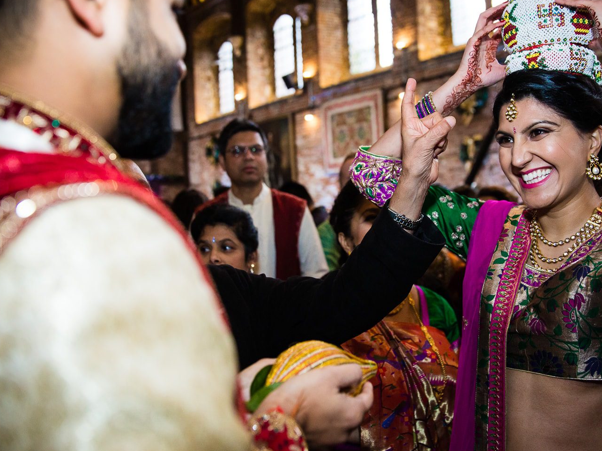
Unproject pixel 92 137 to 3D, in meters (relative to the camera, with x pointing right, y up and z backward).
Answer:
(-0.26, 0.11, -0.69)

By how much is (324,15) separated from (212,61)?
5.12m

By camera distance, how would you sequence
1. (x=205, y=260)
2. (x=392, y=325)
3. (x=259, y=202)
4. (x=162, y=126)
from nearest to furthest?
1. (x=162, y=126)
2. (x=392, y=325)
3. (x=205, y=260)
4. (x=259, y=202)

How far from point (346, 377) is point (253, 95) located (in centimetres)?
1438

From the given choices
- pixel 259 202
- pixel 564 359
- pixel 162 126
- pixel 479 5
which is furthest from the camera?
pixel 479 5

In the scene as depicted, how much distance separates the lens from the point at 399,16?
10.5 metres

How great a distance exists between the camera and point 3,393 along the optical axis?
0.49 metres

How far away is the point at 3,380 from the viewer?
0.49m

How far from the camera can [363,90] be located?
37.2 ft

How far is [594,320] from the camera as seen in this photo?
150 cm

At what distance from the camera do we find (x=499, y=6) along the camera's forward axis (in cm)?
183

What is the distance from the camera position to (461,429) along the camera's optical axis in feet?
5.68

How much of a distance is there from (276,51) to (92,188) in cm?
1450

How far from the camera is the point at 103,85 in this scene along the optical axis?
2.36ft

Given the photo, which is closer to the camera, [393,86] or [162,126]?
[162,126]

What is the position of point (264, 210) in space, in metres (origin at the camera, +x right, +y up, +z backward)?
(-0.25, 0.10, -3.79)

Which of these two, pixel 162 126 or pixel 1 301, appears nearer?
pixel 1 301

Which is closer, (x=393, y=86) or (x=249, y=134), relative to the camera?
(x=249, y=134)

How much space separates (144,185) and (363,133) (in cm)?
1049

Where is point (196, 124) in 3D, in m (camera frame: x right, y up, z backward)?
(-3.13, 3.08, -16.81)

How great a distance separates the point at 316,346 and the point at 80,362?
440mm

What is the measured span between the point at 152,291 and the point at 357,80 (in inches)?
455

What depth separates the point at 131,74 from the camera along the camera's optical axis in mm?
725
